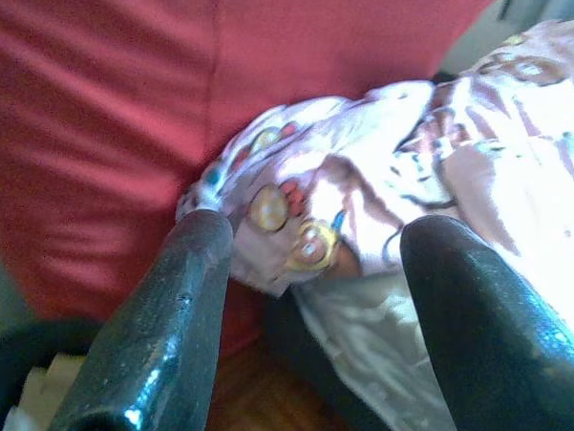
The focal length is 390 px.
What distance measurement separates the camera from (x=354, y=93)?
0.717m

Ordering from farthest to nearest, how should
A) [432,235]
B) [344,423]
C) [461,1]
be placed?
[344,423], [461,1], [432,235]

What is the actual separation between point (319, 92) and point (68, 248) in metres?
0.454

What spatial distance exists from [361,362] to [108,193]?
0.407m

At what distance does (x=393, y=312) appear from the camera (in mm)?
482

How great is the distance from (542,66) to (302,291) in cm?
85.8

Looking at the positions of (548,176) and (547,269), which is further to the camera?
(548,176)

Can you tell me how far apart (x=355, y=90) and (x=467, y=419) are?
0.701 m

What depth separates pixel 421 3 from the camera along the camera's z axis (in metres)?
0.607

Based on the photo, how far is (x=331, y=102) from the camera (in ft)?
2.177

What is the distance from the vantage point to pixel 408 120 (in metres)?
0.664

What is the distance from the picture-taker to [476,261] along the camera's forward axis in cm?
7.3

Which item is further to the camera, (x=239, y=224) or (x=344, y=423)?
(x=344, y=423)

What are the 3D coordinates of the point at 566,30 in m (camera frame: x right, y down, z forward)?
(0.833, -0.552, 1.126)

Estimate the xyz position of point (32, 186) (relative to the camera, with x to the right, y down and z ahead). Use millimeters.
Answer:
(-270, -31, 408)

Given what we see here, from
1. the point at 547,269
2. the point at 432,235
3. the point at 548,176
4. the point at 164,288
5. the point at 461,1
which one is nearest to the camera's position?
the point at 164,288

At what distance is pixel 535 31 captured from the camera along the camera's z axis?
1.133m

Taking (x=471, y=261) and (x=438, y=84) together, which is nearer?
(x=471, y=261)

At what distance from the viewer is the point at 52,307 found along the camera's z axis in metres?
0.558

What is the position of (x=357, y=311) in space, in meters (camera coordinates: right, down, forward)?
(0.094, 0.128, 0.517)

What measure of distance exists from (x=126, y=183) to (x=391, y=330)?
1.243 feet

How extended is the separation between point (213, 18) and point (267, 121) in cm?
21.3

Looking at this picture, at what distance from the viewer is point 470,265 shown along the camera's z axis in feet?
0.238
